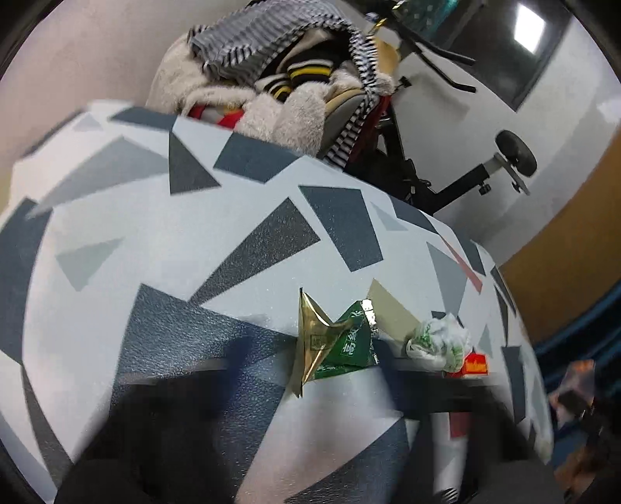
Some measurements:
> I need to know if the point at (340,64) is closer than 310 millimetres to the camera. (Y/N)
N
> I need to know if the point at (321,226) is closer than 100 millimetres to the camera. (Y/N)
N
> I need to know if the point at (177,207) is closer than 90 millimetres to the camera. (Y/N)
N
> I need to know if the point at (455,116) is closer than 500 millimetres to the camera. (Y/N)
N
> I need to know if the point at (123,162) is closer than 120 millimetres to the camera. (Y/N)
N
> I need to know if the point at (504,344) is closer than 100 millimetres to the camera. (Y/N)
N
